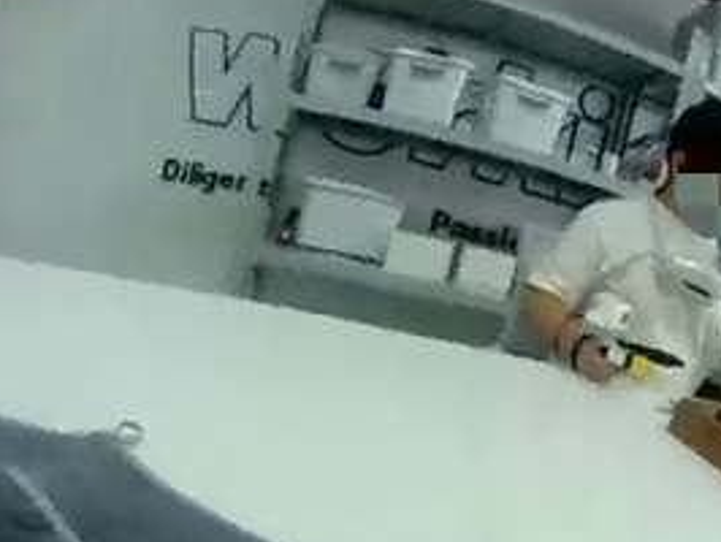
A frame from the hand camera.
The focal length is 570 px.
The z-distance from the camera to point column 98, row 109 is 252.1 centimeters.
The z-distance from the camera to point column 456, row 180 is 264.9 centimeters.
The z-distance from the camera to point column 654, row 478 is 55.5 centimeters.
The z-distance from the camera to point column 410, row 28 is 252.0 centimeters.
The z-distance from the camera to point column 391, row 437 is 54.2 centimeters.
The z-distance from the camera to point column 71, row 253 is 260.0 centimeters.
